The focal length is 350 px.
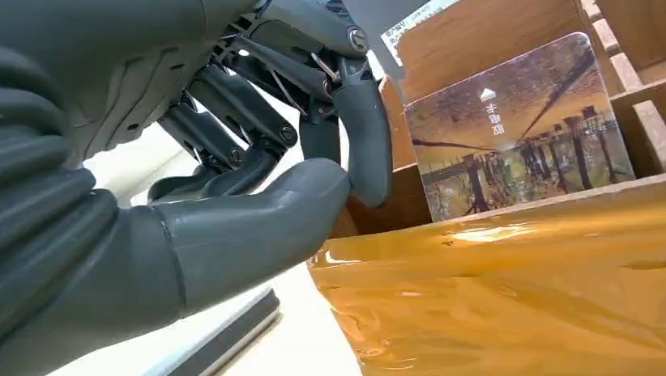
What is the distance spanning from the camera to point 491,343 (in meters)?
0.10

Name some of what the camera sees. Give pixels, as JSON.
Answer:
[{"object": "card", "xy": [519, 127]}]

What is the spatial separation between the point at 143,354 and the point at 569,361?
9.26 inches

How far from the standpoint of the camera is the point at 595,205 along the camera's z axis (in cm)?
7.2

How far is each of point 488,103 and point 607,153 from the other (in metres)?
0.03

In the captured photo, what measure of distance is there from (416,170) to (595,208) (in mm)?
55

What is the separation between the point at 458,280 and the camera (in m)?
0.09

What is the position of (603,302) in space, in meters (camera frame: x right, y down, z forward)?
(0.063, 0.027, 0.078)

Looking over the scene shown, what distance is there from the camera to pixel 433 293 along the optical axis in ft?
0.33

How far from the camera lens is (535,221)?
3.13 inches

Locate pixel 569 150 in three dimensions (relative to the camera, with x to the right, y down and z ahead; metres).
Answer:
(0.063, -0.010, 0.089)

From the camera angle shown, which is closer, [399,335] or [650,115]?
[650,115]

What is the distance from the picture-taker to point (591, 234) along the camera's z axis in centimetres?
7.2

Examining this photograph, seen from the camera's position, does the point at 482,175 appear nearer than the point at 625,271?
No

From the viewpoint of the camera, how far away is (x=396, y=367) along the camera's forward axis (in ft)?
0.39

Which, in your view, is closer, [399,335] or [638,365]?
[638,365]

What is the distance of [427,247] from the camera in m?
0.10

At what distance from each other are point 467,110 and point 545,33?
0.425ft
